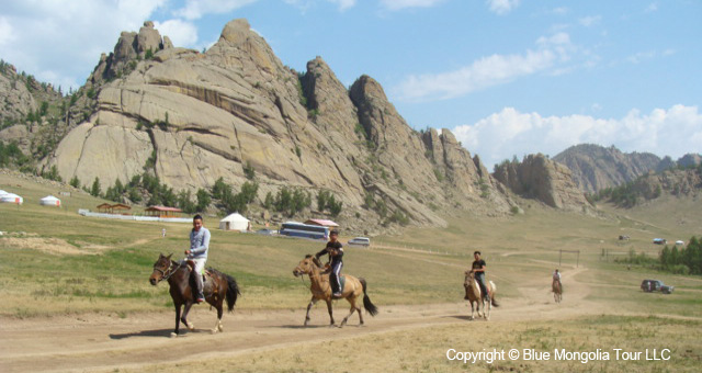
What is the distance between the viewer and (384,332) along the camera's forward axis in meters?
20.2

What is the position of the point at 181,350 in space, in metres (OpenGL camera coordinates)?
(-4.72, -4.57, -15.74)

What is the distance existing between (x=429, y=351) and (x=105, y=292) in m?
16.0

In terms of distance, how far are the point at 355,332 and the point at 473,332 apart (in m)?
4.19

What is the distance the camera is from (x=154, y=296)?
25.5m

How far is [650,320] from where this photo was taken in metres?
25.8

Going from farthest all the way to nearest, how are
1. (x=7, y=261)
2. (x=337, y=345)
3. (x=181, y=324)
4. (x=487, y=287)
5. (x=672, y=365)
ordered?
(x=7, y=261), (x=487, y=287), (x=181, y=324), (x=337, y=345), (x=672, y=365)

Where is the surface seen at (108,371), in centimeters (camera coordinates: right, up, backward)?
(-547, -416, -1273)

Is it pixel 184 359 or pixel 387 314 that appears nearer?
pixel 184 359

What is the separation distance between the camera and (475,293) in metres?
26.3

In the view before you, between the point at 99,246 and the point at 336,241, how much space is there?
36.0 metres

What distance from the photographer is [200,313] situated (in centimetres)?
2350

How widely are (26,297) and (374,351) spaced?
554 inches

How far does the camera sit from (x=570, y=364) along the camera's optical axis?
13.7 meters

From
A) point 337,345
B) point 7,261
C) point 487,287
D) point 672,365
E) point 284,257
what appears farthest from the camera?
point 284,257

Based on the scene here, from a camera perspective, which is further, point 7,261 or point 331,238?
point 7,261

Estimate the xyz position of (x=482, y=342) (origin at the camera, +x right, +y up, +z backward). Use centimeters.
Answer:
(406, -484, -1752)

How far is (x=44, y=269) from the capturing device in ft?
104

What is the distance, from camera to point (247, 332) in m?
19.3

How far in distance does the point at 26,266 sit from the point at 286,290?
14.9m

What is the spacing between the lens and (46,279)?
27.4m

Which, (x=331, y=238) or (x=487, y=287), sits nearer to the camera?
(x=331, y=238)

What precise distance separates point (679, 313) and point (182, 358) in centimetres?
3351
